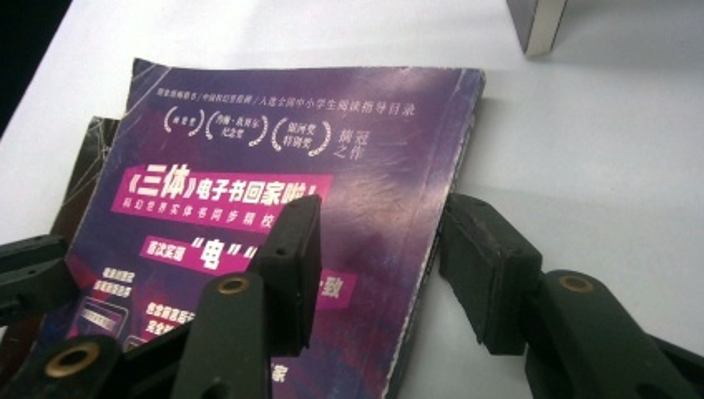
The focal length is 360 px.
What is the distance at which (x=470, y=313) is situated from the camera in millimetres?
79

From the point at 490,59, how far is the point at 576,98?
0.032m

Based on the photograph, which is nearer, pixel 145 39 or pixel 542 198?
pixel 542 198

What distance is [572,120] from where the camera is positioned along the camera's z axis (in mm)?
106

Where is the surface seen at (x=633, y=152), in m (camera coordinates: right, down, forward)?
(0.076, -0.013, 0.097)

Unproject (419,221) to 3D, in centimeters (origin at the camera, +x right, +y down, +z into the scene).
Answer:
(1.8, 0.6, 9.4)

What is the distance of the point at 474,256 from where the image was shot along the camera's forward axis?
0.076m

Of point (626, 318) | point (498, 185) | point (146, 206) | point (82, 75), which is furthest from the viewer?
point (82, 75)

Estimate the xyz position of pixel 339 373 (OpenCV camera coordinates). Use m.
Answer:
(-0.003, 0.044, 0.092)

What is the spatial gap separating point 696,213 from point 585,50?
0.056m

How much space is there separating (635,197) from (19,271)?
0.237 metres

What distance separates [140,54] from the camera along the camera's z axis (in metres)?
0.255

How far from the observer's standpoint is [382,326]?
9.1 cm

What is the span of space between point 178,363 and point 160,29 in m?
0.261

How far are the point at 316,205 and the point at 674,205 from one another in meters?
0.090

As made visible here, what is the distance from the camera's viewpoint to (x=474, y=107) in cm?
11.4

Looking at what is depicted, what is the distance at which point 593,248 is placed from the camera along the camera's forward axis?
95 millimetres

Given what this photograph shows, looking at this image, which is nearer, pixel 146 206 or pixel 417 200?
pixel 417 200

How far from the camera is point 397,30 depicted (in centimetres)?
14.8

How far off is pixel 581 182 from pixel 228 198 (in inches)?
4.94

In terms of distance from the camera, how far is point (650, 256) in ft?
0.291

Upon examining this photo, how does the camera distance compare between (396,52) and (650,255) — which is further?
(396,52)

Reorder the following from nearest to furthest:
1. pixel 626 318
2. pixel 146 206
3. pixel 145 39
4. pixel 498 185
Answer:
pixel 626 318, pixel 498 185, pixel 146 206, pixel 145 39
